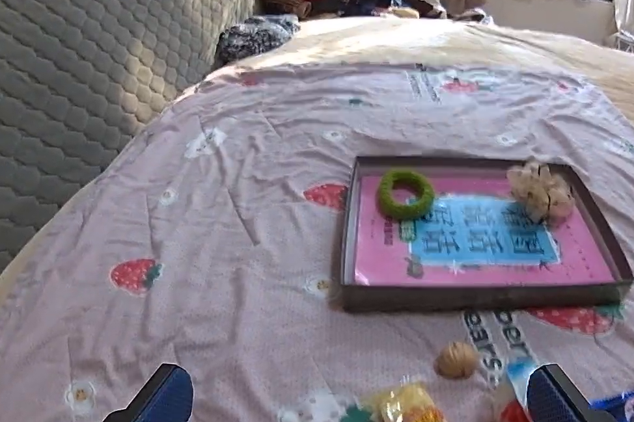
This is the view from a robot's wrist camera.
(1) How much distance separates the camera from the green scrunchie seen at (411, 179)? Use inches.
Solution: 19.9 in
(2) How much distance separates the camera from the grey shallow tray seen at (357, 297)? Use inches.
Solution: 14.5 in
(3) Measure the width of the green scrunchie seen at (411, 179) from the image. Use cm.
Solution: 6.9 cm
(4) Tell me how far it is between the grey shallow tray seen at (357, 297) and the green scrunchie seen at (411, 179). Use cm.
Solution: 20.3 cm
